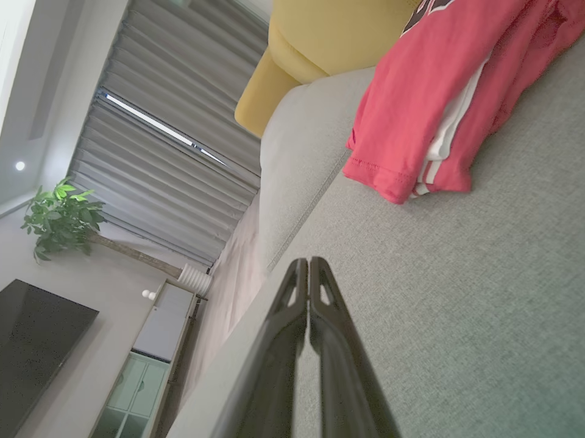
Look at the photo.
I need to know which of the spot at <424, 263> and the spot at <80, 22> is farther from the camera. The spot at <80, 22>.
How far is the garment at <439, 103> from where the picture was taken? 0.6 feet.
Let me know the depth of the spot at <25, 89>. 9.3 feet.
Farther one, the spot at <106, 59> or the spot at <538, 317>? The spot at <106, 59>.
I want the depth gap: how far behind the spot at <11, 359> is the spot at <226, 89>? 5.0 feet.
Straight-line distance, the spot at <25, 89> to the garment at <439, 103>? 12.6 feet.
